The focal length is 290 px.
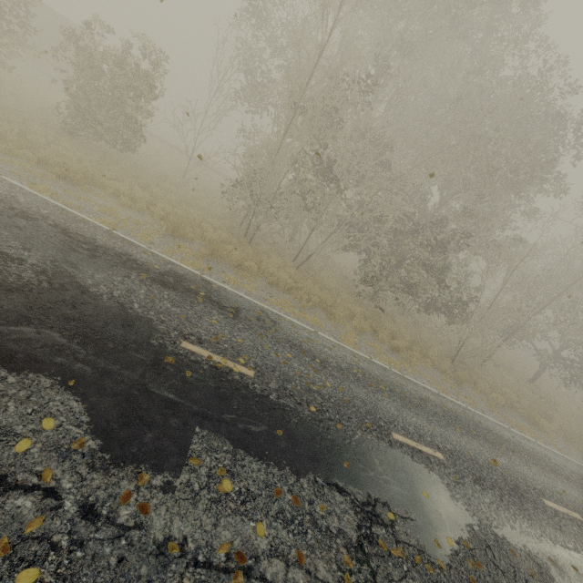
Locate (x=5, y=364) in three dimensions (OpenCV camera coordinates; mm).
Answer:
(-3453, 884, 3514)

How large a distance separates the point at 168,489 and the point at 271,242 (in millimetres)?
14273

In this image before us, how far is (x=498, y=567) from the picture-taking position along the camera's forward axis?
4.92 metres

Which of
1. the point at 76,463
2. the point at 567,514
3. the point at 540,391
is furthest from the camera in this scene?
the point at 540,391

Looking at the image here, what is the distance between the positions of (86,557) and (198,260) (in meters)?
8.23

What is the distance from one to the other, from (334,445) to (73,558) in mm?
3871

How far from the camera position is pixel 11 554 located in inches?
93.3

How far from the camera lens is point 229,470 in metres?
3.88

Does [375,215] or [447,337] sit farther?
[447,337]

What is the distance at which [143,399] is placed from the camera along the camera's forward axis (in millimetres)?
4074

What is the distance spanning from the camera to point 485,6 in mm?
10484

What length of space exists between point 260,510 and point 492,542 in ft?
15.6

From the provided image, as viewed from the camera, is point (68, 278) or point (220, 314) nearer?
point (68, 278)

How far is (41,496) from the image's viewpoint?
2736 millimetres

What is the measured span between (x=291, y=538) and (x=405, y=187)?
16758 millimetres

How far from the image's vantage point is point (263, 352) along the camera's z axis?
6.69m

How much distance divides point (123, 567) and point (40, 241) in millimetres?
5906

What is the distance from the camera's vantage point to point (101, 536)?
272cm

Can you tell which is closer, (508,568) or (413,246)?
(508,568)

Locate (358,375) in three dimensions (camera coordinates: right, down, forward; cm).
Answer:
(190, 239, 827)

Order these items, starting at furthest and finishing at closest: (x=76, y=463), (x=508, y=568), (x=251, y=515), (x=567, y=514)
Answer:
(x=567, y=514), (x=508, y=568), (x=251, y=515), (x=76, y=463)

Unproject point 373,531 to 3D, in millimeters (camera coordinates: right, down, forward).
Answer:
(1185, 3490, 4238)

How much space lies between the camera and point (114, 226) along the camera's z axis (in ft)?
28.0
